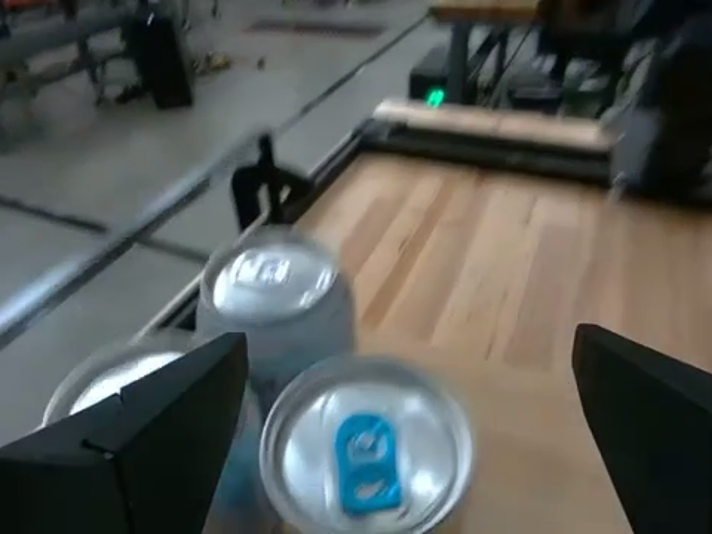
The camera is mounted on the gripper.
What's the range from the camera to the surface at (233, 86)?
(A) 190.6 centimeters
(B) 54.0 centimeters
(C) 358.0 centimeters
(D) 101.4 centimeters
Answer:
C
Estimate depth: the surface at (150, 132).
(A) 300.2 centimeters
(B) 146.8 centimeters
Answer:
A
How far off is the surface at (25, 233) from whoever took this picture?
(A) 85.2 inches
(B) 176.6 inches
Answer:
A
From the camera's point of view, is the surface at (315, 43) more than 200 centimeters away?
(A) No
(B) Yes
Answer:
B
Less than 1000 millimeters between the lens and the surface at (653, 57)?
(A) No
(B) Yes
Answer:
B
